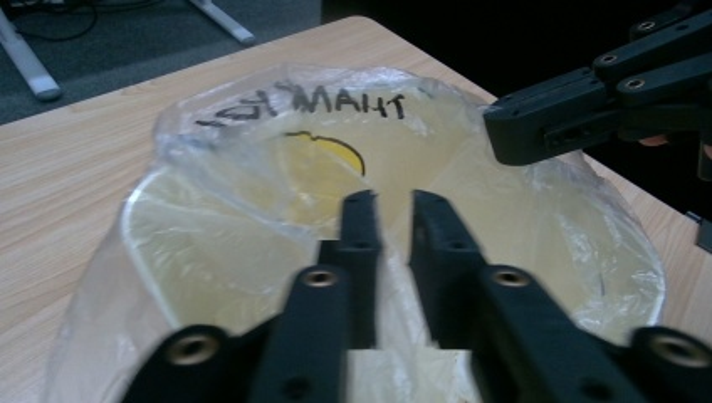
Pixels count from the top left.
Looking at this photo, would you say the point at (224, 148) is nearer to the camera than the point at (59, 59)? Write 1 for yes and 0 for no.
1
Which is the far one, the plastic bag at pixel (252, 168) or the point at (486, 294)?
the plastic bag at pixel (252, 168)
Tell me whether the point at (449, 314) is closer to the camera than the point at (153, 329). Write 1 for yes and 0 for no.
1
